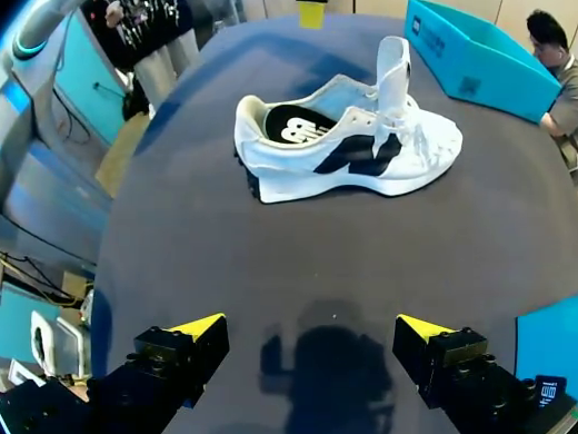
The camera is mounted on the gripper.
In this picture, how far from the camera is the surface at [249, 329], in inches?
9.1in
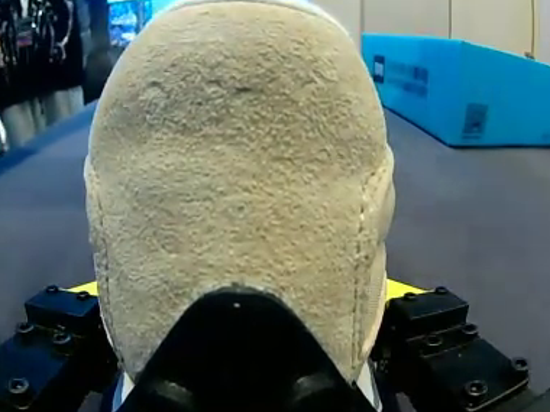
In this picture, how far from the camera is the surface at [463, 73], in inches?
12.0in
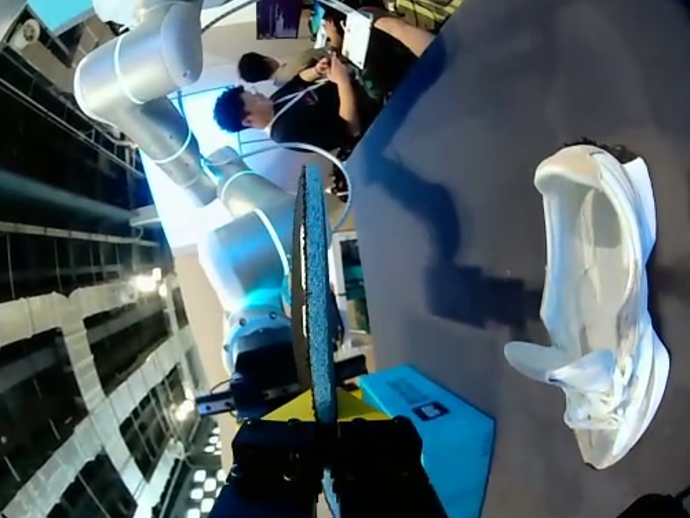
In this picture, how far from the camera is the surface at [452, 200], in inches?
18.2in
